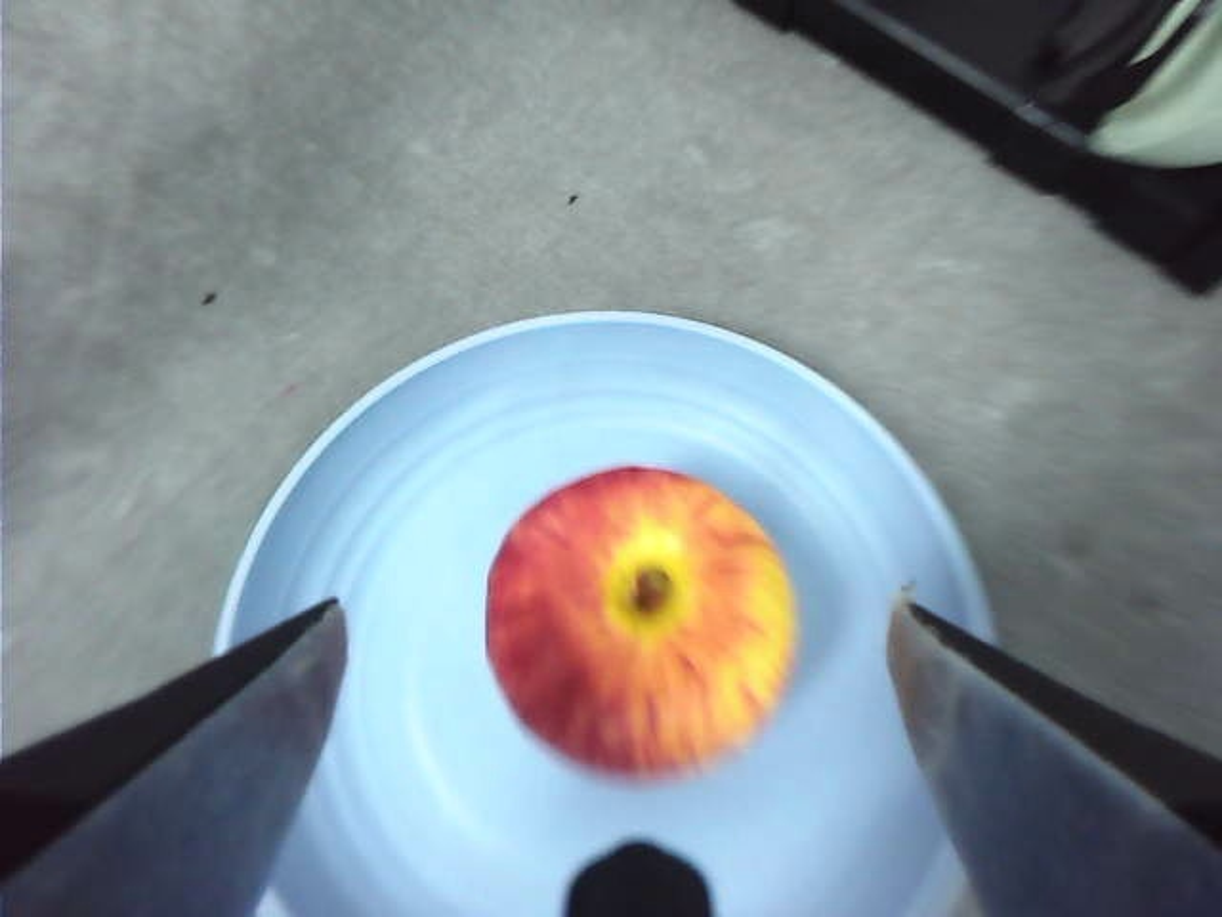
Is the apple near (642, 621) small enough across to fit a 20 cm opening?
yes
